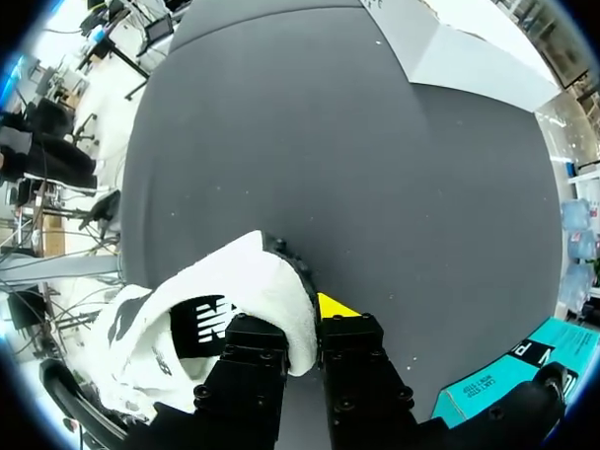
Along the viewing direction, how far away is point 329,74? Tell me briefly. Approximately 0.189 meters.
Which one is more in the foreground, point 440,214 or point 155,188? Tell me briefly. Point 440,214, it seems.
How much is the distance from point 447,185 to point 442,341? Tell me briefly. About 0.169 meters apart.
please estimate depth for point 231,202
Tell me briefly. 0.194 meters from the camera.
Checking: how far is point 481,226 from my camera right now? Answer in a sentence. Its depth is about 0.162 meters.
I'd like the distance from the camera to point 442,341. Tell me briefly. Somewhere near 0.161 meters.
